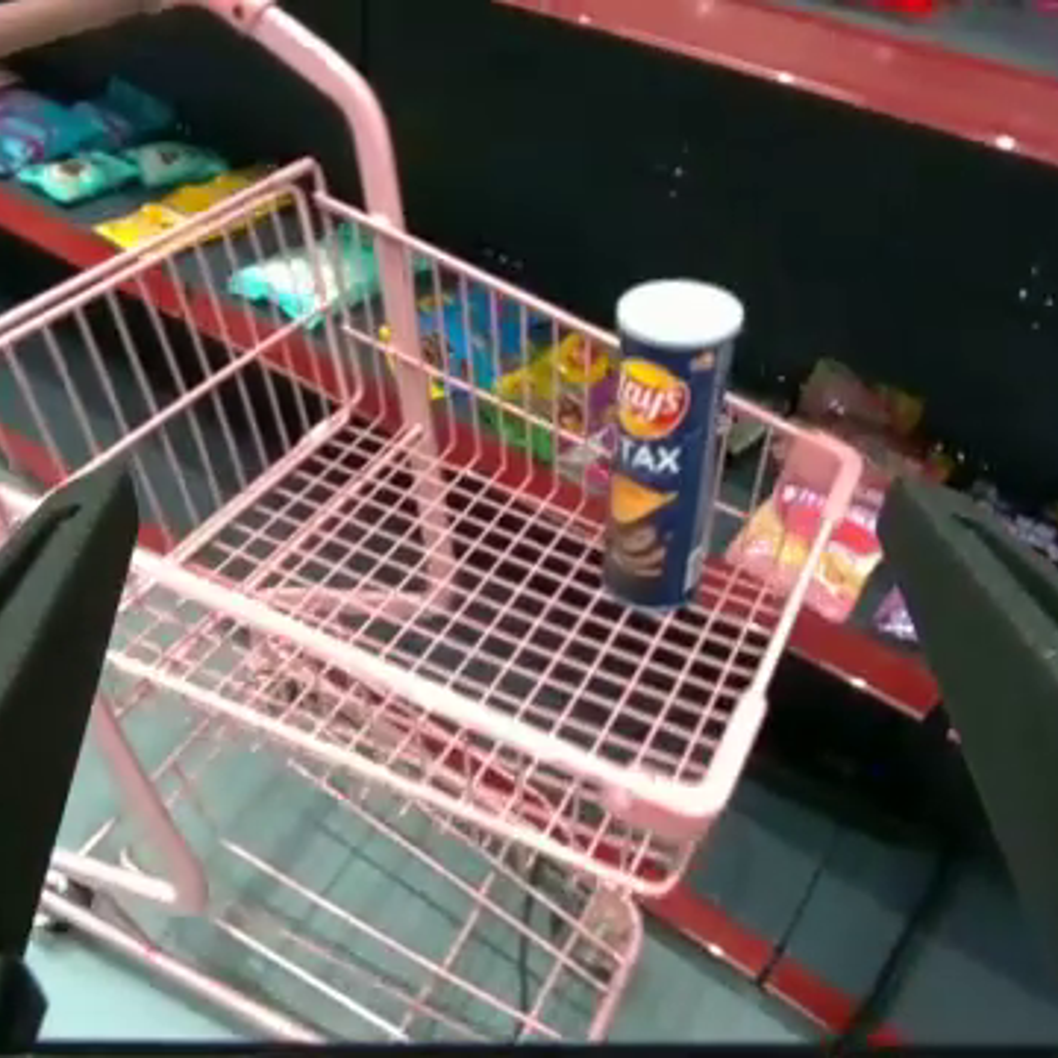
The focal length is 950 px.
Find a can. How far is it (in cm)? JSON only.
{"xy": [668, 442], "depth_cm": 54.9}
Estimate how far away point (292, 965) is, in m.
1.023
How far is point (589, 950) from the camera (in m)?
1.013
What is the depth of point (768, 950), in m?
1.006
